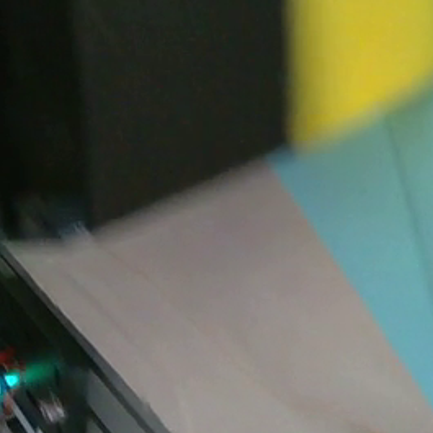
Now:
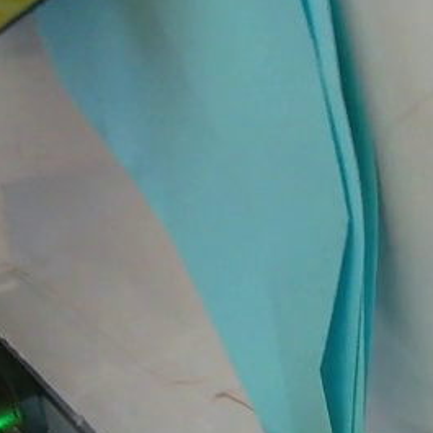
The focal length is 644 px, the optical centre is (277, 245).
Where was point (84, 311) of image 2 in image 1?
[189, 312]
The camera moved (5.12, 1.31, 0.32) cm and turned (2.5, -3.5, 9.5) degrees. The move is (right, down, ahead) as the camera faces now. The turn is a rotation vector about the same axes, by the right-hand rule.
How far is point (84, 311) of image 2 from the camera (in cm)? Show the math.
In image 1: (189, 312)
Lens distortion: small
Corrected for the turn = (189, 312) rotated by (-2.5, 3.5, -9.5) degrees = (243, 350)
Disparity in x = 243 - 84 = 159 px
Pixels from centre = 243 - 277 = -34 px
Depth = (focal length * move right - pixels from centre * move ahead) / disparity = (644 * 5.12 - (-34) * 0.32) / 159 = (3297.28 - (-10.88)) / 159 = 3308.16 / 159 = 20.8 cm
